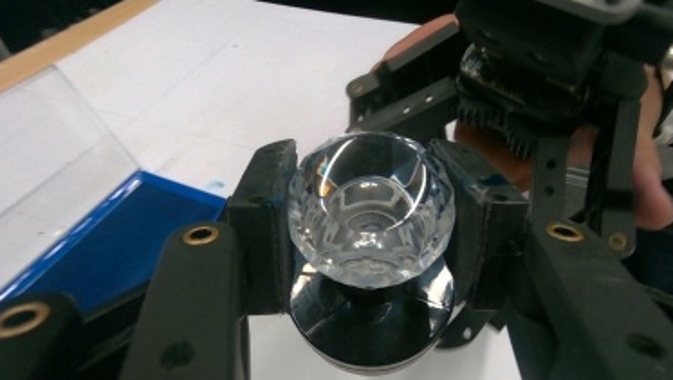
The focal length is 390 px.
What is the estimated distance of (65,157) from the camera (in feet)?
1.054

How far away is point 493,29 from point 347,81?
11.00 inches

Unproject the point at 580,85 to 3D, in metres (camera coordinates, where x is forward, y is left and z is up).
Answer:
(0.142, -0.089, 0.038)

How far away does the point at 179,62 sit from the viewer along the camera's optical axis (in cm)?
43.4

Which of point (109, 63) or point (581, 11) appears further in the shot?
point (109, 63)

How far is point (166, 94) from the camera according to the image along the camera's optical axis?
389 millimetres

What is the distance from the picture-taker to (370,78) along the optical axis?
178 millimetres

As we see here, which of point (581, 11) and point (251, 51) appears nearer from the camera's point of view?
point (581, 11)

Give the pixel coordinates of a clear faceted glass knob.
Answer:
[370, 206]

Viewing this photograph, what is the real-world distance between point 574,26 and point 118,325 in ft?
0.474

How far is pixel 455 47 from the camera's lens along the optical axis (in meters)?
0.170

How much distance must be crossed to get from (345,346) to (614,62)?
0.463ft

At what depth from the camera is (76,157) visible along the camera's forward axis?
0.324m

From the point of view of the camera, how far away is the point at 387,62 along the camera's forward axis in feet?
0.569

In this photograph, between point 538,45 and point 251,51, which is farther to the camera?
point 251,51

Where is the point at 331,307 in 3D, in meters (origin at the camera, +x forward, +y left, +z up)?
(0.100, 0.001, -0.030)

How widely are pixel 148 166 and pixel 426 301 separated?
28.2 centimetres

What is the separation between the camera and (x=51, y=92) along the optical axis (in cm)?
24.4
